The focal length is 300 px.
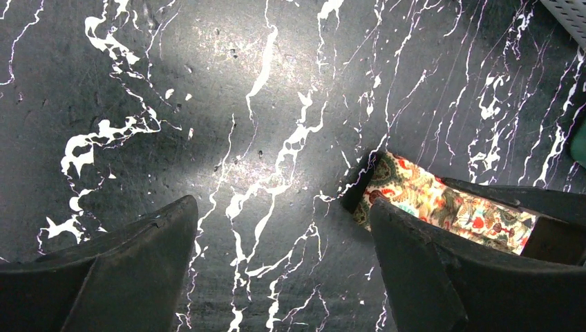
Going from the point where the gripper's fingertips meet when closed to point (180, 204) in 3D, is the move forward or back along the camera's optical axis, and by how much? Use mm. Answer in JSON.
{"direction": "back", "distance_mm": 20}

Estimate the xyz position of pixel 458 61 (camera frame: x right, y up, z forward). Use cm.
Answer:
(14.8, 9.3, 25.6)

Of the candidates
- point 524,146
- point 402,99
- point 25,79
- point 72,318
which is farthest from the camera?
point 524,146

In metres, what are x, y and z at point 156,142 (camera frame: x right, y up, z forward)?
(-0.085, 0.017, 0.194)

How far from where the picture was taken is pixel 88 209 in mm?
192

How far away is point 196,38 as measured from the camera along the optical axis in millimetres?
184

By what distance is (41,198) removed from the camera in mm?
181

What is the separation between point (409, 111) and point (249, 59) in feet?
0.47

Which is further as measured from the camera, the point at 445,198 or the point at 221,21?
the point at 445,198

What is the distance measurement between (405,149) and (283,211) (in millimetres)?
123

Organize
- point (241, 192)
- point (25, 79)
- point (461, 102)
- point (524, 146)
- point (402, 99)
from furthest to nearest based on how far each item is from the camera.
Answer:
point (524, 146), point (461, 102), point (402, 99), point (241, 192), point (25, 79)

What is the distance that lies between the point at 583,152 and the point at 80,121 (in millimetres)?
489

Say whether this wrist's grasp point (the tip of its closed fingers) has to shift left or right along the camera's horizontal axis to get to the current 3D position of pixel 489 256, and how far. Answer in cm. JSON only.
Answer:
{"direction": "right", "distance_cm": 5.4}

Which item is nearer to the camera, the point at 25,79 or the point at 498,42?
the point at 25,79

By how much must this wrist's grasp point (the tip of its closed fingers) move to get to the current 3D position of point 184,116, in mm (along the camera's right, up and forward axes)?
(-65, 52, 46)

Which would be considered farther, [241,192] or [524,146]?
[524,146]

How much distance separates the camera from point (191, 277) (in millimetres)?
232

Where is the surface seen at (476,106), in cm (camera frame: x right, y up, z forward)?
(17.9, 5.9, 28.0)

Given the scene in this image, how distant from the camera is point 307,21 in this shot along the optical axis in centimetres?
20.3

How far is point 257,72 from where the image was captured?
0.665 ft

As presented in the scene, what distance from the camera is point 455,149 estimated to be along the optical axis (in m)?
0.29

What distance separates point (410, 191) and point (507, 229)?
0.20 m

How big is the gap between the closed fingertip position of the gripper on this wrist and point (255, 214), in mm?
90

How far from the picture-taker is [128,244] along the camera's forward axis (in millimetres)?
86

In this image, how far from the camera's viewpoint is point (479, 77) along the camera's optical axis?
27.0cm

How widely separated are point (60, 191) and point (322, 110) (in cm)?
18.3

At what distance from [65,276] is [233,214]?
0.17 m
